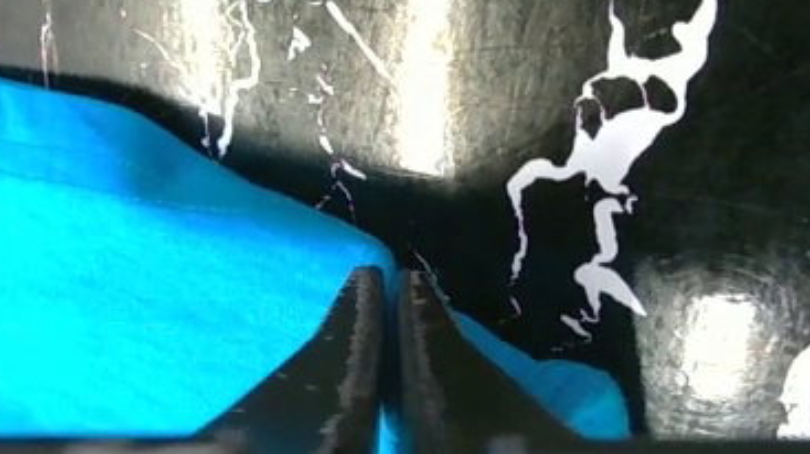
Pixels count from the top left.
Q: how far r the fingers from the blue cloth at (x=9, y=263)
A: 98 mm
